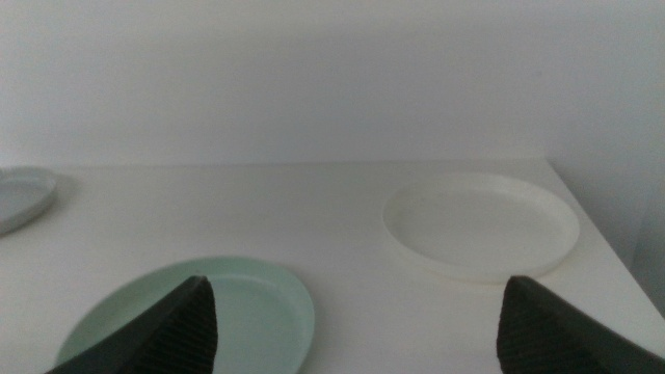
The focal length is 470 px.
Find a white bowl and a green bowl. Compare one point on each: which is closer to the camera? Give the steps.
White bowl: pixel (480, 224), depth ≈ 49.7 cm
Green bowl: pixel (256, 318), depth ≈ 38.5 cm
Compare the depths: 38.5 < 49.7
Closer: green bowl
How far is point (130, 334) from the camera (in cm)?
8.7
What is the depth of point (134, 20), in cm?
58.8
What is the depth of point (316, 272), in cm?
43.8
